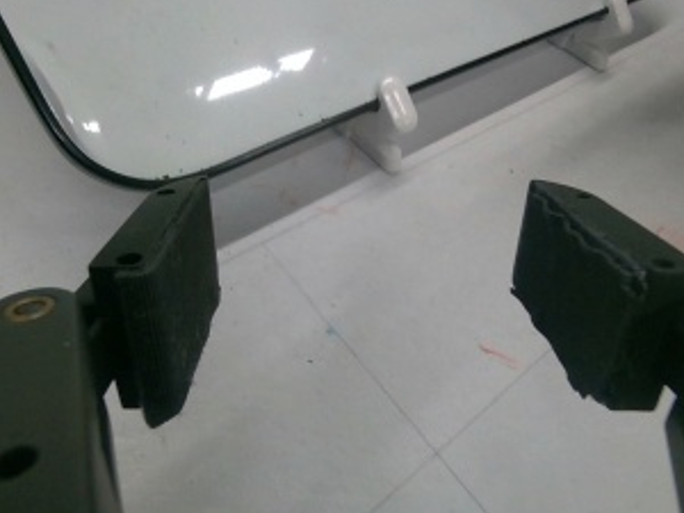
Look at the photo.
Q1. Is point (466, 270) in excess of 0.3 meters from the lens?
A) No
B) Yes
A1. A) No

